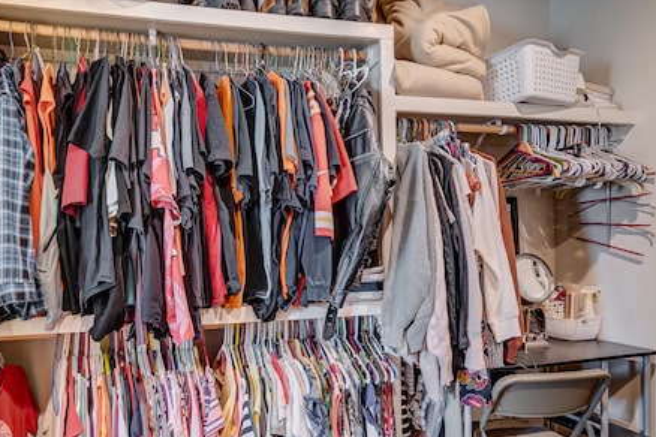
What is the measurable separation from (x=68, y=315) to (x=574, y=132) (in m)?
2.23

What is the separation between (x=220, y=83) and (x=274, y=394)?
3.47 ft

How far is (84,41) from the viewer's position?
1.50m

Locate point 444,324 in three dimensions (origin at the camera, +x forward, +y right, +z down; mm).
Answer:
(1448, 368, 347)

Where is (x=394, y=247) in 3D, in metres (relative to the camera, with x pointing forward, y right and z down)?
(1.53, 0.22, 0.10)

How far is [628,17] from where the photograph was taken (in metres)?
2.28

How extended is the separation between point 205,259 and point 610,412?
212 cm

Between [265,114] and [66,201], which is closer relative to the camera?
[66,201]

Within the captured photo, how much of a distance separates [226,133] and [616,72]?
6.50 feet

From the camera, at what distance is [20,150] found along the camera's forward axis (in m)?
1.13

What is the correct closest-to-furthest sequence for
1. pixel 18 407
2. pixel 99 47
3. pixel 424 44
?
pixel 18 407
pixel 99 47
pixel 424 44

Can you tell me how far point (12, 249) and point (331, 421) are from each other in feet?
3.79

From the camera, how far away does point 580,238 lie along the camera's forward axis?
95.2 inches

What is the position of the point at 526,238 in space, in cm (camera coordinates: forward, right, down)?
(249, 105, 12)

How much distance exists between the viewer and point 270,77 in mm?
1491

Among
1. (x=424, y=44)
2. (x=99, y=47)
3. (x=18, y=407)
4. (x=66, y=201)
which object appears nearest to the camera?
(x=66, y=201)

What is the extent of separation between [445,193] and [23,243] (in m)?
1.34

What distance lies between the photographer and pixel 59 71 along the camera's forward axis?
4.09ft

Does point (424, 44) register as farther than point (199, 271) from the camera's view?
Yes

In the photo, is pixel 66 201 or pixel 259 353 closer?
pixel 66 201

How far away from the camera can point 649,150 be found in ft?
7.09

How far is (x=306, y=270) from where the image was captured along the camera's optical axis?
142 centimetres

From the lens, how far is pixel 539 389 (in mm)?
1585
